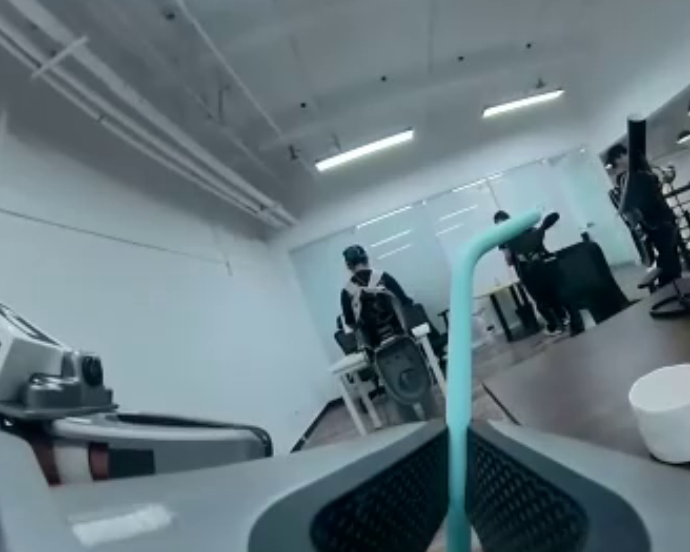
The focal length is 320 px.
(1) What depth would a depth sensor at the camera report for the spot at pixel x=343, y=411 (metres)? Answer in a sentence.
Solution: Measured from the camera, the spot at pixel x=343, y=411 is 3.98 m away.
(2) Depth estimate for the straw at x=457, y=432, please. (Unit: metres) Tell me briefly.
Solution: The depth of the straw at x=457, y=432 is 0.10 m.
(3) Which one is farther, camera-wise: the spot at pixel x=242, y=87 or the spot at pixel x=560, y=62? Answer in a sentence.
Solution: Of the spot at pixel x=242, y=87 and the spot at pixel x=560, y=62, the one sitting further away is the spot at pixel x=560, y=62.
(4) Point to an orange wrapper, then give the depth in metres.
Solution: I'd need a view that shows the orange wrapper, and this one doesn't.
